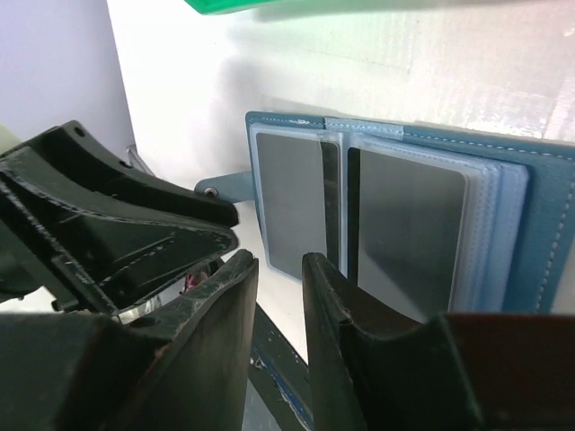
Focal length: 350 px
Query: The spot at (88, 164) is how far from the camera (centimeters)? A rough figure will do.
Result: 21 cm
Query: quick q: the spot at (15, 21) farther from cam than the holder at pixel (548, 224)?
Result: Yes
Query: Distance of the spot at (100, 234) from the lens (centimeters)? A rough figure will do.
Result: 18 cm
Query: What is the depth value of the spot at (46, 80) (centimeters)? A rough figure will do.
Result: 54 cm
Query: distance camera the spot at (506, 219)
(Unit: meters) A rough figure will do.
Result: 0.10 m
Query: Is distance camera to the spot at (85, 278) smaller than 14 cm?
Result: No
